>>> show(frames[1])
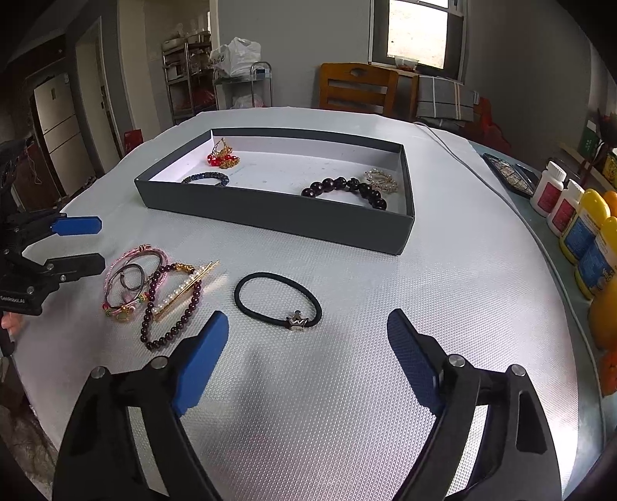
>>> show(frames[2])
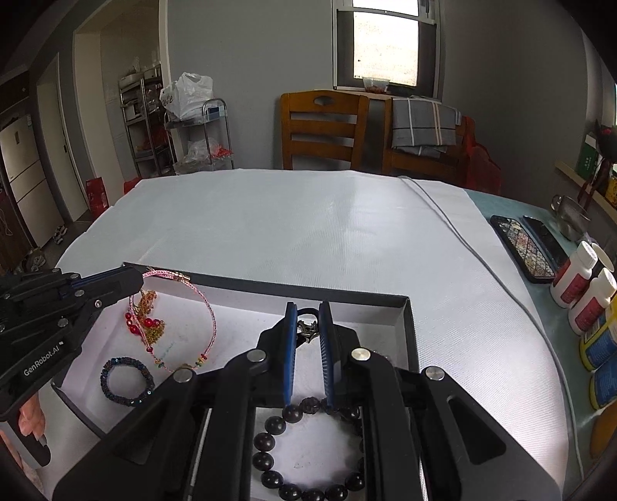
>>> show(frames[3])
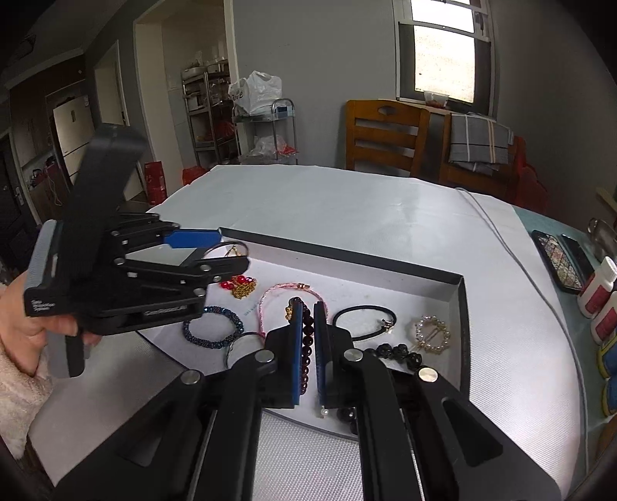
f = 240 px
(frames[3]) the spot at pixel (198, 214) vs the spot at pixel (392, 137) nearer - the spot at pixel (198, 214)
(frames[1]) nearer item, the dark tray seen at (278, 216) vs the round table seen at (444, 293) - the round table
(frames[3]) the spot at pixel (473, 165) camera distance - 31 inches
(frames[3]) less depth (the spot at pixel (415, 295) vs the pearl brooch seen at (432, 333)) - the pearl brooch seen at (432, 333)
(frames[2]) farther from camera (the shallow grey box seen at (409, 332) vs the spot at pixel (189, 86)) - the spot at pixel (189, 86)
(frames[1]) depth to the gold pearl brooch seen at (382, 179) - 10 inches
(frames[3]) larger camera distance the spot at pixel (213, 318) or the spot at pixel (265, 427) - the spot at pixel (213, 318)
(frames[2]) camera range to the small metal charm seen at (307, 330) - 5 inches
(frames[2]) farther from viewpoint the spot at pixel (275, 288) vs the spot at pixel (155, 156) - the spot at pixel (155, 156)
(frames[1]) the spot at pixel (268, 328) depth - 6 inches
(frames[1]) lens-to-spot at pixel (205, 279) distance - 7 inches
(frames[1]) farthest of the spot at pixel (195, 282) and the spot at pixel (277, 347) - the spot at pixel (195, 282)
